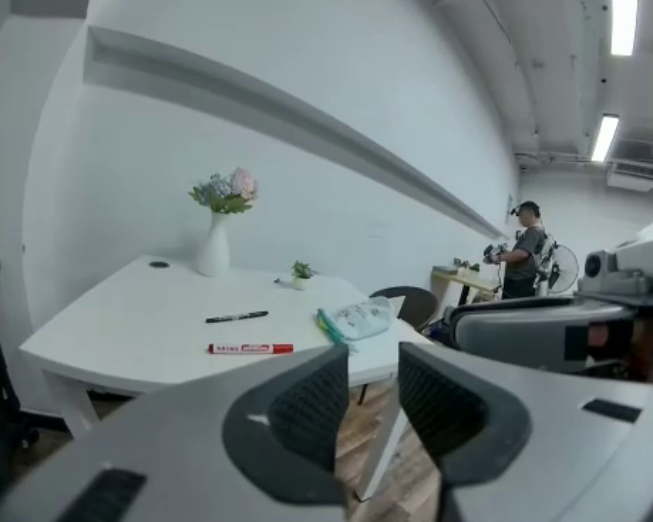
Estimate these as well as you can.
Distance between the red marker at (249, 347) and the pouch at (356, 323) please 23.3 centimeters
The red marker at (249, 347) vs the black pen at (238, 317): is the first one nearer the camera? Yes
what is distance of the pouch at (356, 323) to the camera 48.3 centimeters
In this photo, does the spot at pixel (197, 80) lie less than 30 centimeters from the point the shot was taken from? No
